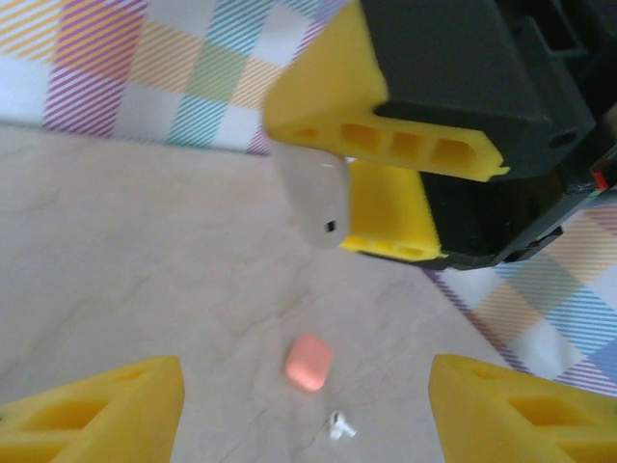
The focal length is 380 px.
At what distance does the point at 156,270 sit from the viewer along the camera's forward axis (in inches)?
15.71

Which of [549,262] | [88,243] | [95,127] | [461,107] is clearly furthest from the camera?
[549,262]

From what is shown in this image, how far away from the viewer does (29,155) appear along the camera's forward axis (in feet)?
1.398

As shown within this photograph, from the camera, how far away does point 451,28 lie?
91mm

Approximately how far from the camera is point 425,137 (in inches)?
3.69

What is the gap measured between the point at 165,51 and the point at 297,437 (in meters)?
0.503

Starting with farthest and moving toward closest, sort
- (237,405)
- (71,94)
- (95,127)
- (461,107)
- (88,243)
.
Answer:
(95,127), (71,94), (88,243), (237,405), (461,107)

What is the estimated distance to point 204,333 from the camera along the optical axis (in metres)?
0.373

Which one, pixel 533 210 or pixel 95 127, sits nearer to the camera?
pixel 533 210

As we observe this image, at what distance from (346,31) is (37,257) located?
1.171ft

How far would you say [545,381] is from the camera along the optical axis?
0.074 metres

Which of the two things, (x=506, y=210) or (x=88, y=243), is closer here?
(x=506, y=210)

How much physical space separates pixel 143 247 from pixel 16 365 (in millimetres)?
168

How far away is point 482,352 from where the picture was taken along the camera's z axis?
62.5cm

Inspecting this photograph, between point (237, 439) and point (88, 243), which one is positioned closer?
point (237, 439)

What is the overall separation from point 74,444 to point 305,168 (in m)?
0.083

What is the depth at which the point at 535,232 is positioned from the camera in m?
0.132

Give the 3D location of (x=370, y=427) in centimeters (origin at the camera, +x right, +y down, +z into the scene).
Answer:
(7.0, 20.2, 39.0)

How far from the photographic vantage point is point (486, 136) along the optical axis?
88mm

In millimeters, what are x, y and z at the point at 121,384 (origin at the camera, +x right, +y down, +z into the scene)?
(-36, 30, 74)

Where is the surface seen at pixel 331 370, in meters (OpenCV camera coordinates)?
(0.031, 0.154, 0.420)

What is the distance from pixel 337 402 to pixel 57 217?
13.62 inches

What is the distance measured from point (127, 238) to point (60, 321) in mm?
124
